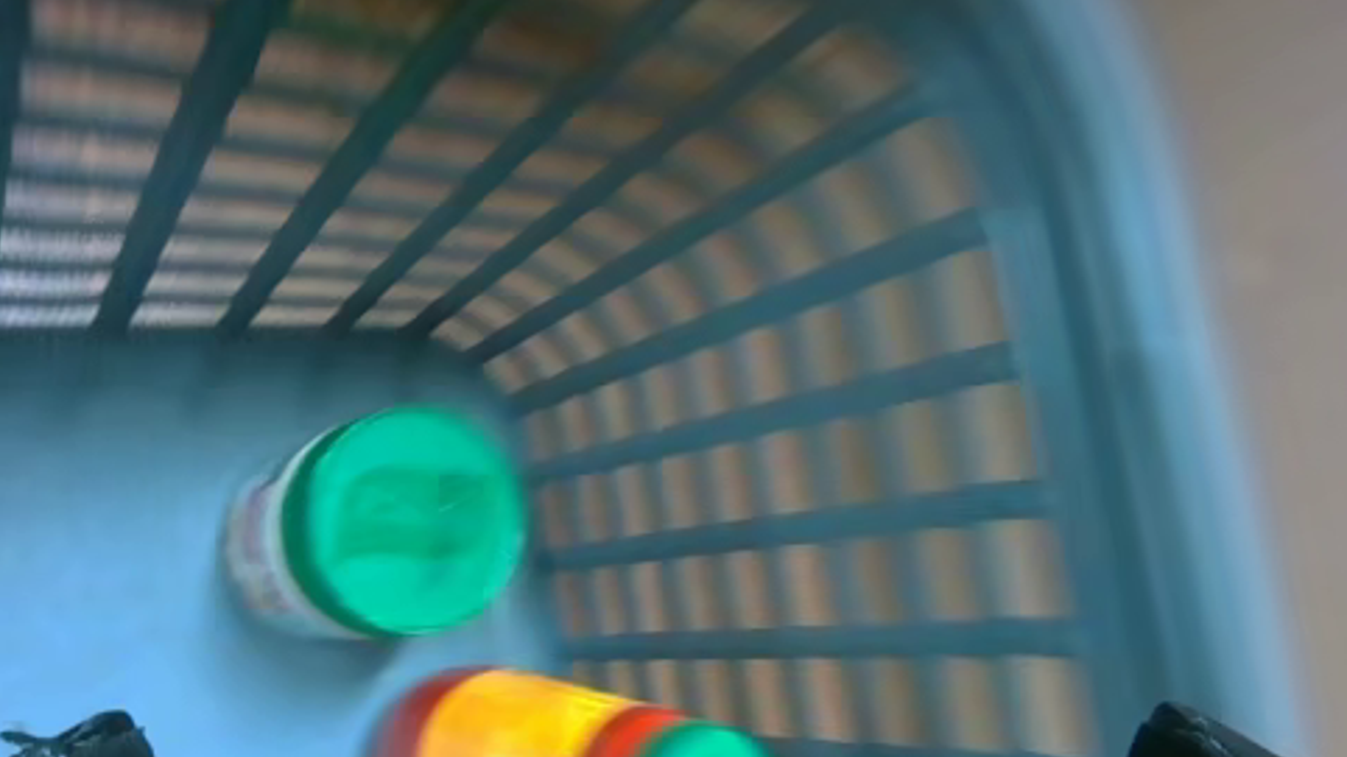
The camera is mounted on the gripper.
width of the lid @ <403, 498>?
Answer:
Something like 6.8 cm.
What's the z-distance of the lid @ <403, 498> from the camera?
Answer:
It's about 25.5 cm away.
